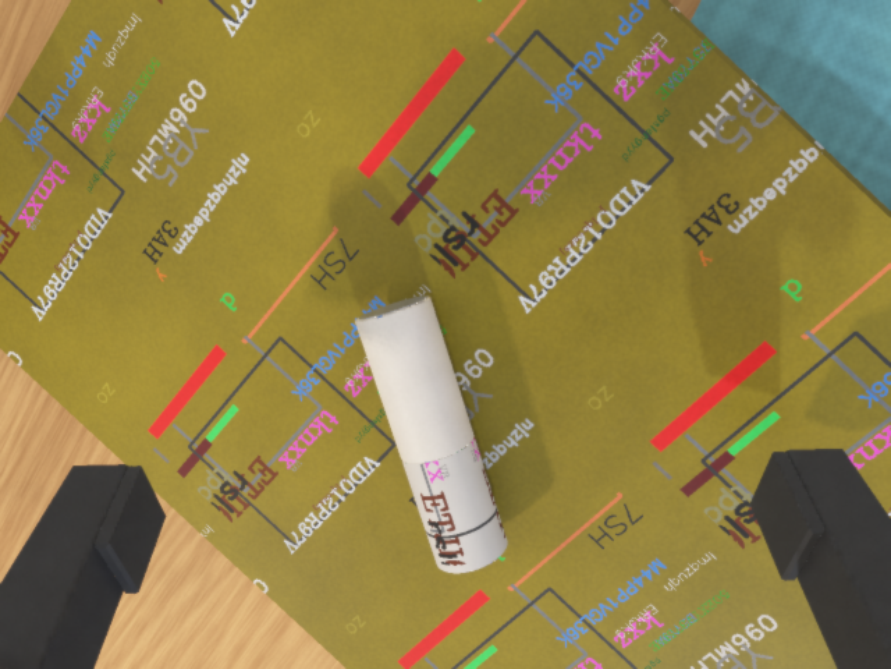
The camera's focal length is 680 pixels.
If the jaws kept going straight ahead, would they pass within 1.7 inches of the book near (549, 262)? Yes.
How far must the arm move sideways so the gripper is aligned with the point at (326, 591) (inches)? Left by 1.1 inches.
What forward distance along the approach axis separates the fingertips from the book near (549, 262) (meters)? Roughly 0.033 meters.
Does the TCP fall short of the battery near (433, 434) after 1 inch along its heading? No.
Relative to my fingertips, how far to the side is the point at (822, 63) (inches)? Right by 2.6 inches.
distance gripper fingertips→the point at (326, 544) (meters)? Roughly 0.049 meters.
